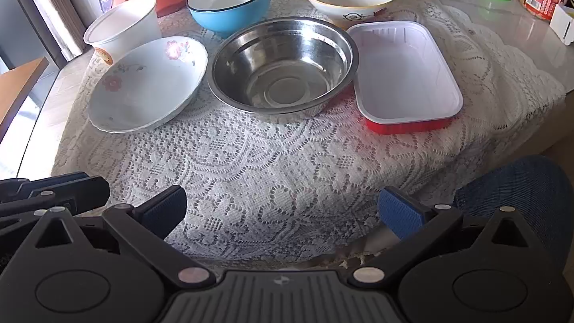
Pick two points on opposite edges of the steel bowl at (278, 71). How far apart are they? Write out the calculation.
True size ~ 16.8 cm
Edge pixels: (207, 80), (358, 60)
Size in pixels = sqrt((358 - 207)**2 + (80 - 60)**2) = 152 px
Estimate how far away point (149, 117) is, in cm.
37.4
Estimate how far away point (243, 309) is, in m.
0.046
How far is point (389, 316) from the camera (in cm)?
4.3
